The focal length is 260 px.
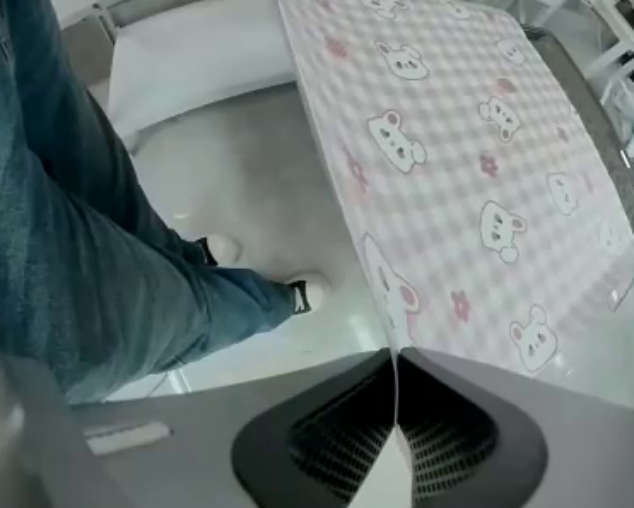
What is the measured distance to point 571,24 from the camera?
4.019 feet

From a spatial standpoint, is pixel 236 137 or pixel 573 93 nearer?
pixel 573 93

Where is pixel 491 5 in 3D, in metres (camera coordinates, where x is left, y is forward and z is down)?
(-0.965, 0.933, -1.572)

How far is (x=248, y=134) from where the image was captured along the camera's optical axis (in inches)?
39.18

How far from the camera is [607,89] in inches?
21.79

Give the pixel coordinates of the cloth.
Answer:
(443,137)

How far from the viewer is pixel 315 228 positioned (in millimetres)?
952

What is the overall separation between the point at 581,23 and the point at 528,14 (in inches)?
96.60

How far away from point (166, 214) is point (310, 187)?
1.774 ft

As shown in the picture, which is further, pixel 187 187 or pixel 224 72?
pixel 187 187

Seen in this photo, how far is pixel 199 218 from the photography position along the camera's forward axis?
0.950 metres

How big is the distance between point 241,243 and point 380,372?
896 mm

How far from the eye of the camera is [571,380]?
85.2cm

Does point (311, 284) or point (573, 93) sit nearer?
point (573, 93)

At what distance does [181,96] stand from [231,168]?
0.310 m

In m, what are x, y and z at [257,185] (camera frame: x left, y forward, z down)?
(0.227, 0.969, -0.247)

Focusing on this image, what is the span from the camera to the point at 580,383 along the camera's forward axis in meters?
0.849

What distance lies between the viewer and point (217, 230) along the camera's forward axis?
0.945m
